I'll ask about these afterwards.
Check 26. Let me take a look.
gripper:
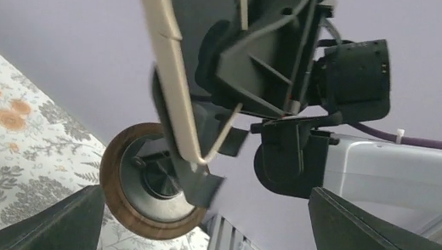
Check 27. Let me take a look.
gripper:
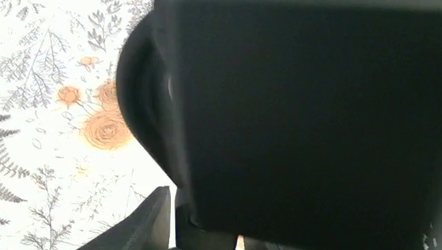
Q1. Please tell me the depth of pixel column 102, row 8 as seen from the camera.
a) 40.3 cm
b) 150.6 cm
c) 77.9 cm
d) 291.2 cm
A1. a)

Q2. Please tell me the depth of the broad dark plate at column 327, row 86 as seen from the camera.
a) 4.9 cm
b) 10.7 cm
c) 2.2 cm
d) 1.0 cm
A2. a)

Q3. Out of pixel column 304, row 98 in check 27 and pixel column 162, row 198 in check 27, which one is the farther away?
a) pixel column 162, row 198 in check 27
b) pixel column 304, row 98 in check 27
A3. a)

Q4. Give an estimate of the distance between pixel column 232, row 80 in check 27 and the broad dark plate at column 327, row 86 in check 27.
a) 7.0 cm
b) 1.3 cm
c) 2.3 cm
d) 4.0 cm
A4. b)

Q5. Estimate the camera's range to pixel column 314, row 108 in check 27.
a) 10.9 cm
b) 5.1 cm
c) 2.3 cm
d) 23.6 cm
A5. b)

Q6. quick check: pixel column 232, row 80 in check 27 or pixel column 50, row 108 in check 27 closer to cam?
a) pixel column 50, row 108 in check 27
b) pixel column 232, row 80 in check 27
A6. b)

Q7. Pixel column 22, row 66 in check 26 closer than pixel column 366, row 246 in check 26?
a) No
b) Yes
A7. a)

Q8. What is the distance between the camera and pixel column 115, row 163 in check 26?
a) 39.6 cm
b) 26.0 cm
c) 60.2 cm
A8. b)

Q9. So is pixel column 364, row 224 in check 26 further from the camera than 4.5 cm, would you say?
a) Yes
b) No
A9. a)

